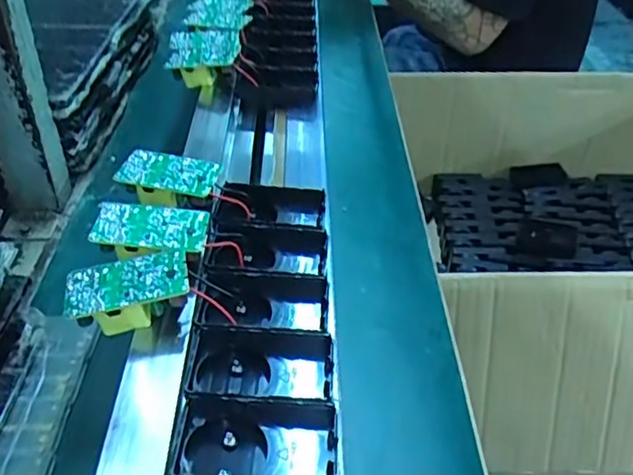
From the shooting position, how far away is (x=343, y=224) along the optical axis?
51.4 centimetres

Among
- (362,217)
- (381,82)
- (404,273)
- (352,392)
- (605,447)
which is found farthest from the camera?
(381,82)

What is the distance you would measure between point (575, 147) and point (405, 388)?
66.5 cm

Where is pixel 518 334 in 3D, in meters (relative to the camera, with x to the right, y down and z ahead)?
(0.172, 0.082, 0.529)

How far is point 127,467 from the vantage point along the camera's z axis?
272mm

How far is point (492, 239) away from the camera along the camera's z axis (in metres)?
0.817

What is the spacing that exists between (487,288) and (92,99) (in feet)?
1.275

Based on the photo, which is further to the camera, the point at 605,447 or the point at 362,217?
the point at 605,447

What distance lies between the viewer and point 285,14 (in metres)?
0.689

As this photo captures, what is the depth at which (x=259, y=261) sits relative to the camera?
393 mm

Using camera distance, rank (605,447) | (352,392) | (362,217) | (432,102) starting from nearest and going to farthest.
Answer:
(352,392) < (362,217) < (605,447) < (432,102)

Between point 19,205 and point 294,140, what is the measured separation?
232 millimetres

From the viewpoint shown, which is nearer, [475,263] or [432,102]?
[475,263]

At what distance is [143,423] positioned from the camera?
28.9cm

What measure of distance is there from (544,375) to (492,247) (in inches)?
11.21

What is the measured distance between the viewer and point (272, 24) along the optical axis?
2.153 ft

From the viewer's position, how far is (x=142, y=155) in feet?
1.376

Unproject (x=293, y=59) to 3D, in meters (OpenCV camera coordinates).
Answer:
(-0.022, -0.170, 0.598)

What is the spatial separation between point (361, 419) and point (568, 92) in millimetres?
664

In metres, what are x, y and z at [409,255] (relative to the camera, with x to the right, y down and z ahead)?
(0.075, 0.014, 0.499)

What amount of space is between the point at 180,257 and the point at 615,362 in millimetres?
427

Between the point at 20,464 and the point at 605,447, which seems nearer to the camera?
the point at 20,464

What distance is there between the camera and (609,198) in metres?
0.884
